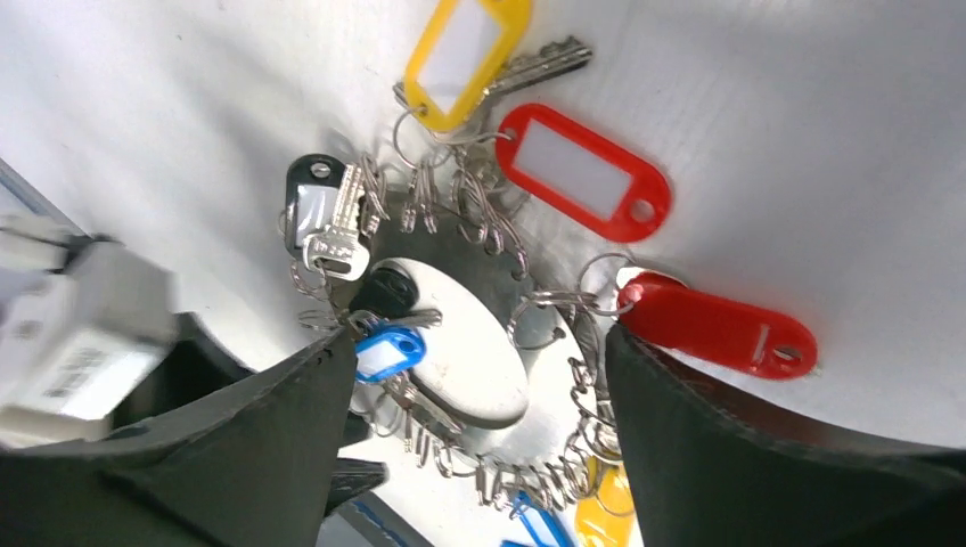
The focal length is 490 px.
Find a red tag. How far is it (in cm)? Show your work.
Pixel: (562, 162)
Endpoints: (500, 126), (663, 221)
Size in the image = sqrt((663 - 500)^2 + (221 - 126)^2) = 189 px
Actual size: about 4.9 cm
Distance from the camera = focal length * actual size / size in the image = 490 * 4.9 / 189 = 12.7 cm
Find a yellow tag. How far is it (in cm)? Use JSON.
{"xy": [474, 29], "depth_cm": 12.2}
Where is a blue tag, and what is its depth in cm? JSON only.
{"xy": [391, 352], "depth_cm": 21.9}
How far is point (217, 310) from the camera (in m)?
0.35
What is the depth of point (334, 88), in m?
0.16
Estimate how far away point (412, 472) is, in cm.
30.2
